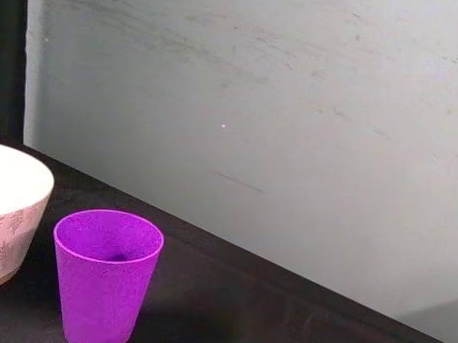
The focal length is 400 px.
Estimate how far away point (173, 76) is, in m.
0.738
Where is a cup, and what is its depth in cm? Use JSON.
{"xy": [106, 249], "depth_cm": 29.4}
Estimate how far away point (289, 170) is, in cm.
73.7
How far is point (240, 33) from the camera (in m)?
0.673
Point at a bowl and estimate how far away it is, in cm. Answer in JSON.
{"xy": [6, 184], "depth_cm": 32.5}
